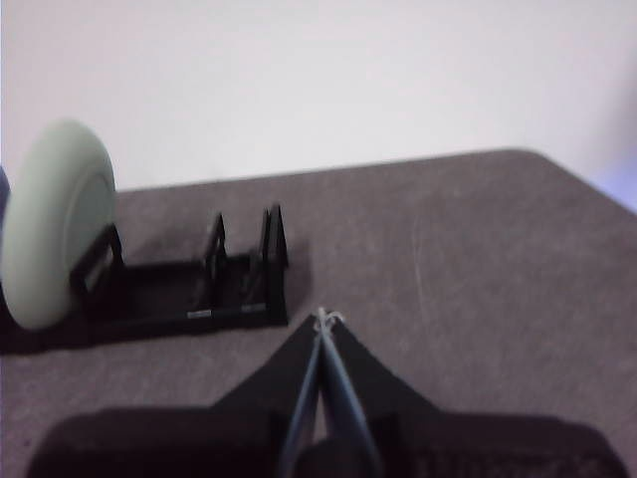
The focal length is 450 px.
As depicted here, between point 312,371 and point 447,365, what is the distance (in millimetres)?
288

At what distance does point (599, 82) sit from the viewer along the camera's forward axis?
75.8 cm

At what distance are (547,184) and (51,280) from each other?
2.060ft

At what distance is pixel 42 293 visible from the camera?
0.363 meters

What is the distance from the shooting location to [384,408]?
0.079m

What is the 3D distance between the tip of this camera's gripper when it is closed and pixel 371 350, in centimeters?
27.6

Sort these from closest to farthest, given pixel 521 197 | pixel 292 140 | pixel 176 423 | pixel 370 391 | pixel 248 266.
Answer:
1. pixel 176 423
2. pixel 370 391
3. pixel 248 266
4. pixel 521 197
5. pixel 292 140

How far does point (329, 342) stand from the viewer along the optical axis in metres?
0.109

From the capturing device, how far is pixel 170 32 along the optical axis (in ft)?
2.239

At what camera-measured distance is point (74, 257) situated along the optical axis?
15.57 inches

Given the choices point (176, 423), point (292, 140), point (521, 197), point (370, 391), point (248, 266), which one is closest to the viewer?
point (176, 423)

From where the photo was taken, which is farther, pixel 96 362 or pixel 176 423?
pixel 96 362

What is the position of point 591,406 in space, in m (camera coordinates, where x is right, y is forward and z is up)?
(0.188, 0.319, -0.120)

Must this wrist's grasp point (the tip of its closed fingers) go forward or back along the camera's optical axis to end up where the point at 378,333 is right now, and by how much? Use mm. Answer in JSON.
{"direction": "forward", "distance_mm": 283}

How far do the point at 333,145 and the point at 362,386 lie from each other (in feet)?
2.375

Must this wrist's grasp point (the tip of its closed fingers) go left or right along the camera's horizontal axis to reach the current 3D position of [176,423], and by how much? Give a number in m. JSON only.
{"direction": "left", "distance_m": 0.019}

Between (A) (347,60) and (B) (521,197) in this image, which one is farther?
(A) (347,60)

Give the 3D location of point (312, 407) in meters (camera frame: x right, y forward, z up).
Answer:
(-0.004, 0.111, -0.042)

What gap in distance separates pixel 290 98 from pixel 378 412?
721 millimetres

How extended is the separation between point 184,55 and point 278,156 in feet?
0.705

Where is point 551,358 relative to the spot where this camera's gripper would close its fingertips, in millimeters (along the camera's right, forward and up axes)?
(179, 237, -67)

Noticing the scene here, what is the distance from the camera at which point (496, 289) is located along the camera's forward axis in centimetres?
44.7

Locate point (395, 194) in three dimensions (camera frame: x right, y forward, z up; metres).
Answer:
(0.104, 0.673, 0.065)

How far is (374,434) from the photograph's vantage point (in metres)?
0.071

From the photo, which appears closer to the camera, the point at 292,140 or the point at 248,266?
the point at 248,266

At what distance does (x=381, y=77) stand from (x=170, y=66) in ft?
1.100

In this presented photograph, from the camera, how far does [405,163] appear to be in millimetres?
785
